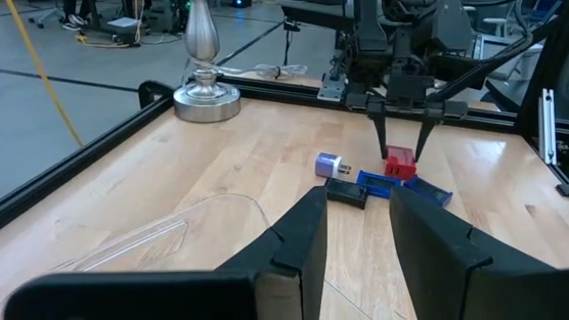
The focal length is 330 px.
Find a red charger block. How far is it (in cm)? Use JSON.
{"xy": [399, 162], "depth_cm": 49.2}
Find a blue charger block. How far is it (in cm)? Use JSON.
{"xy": [379, 183], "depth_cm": 47.6}
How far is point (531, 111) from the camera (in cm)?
66.8
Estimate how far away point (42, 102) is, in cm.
237.1
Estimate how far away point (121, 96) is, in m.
2.587
